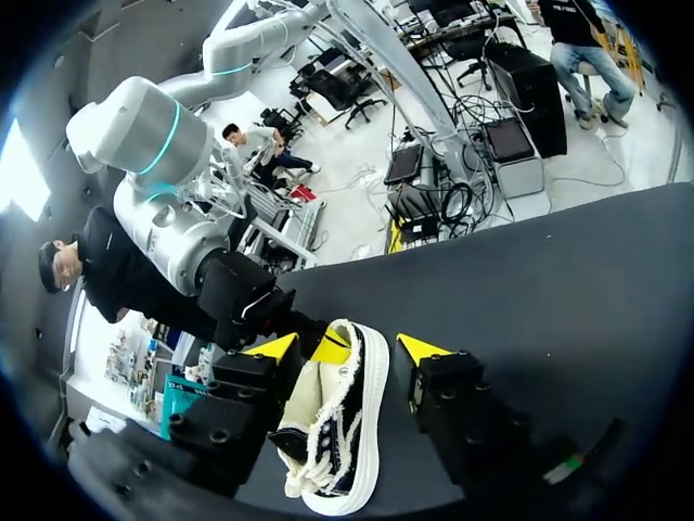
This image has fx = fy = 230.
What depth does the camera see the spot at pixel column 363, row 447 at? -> Its depth is about 17.2 centimetres.
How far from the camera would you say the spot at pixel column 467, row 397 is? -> It's roughly 6.2 centimetres from the lens.
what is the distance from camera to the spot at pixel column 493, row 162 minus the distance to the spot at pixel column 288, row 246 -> Estimated -94.5 centimetres.
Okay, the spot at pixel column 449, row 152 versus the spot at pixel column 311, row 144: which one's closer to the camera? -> The spot at pixel column 449, row 152 sits closer.
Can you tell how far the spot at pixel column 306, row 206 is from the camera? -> The camera is 197.0 centimetres from the spot at pixel column 306, row 206.
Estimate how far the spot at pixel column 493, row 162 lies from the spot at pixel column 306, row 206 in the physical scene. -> Around 156.5 centimetres, point to point.
